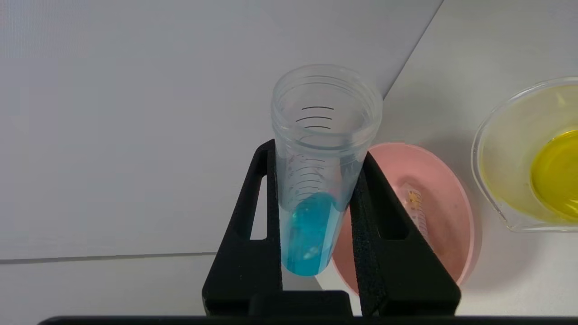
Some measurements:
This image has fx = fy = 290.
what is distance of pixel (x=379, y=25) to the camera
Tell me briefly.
Pixel (x=379, y=25) appears at a camera distance of 309 mm.

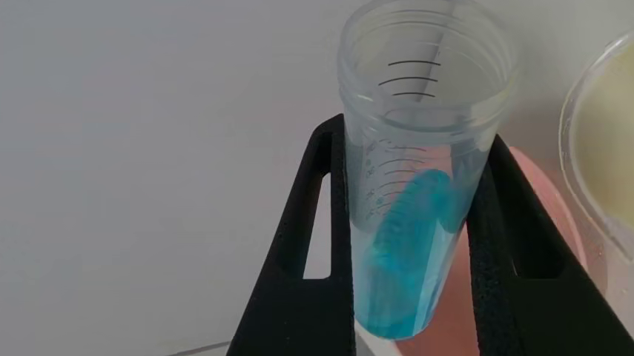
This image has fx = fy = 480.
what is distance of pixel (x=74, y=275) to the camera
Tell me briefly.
Pixel (x=74, y=275) appears at a camera distance of 303 mm.

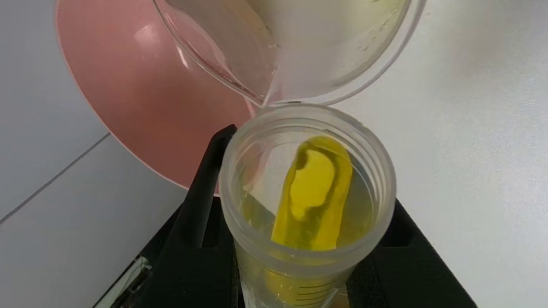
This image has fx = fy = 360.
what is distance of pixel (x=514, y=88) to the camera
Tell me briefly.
Pixel (x=514, y=88) appears at a camera distance of 179 mm.

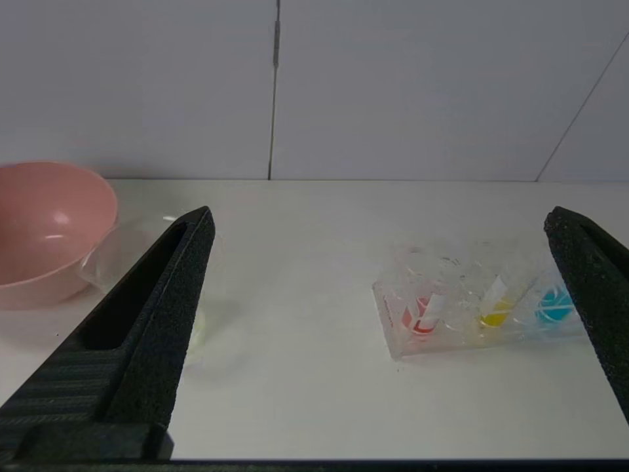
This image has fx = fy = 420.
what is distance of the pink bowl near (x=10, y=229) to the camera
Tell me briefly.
The pink bowl near (x=10, y=229) appears at a camera distance of 424 mm.

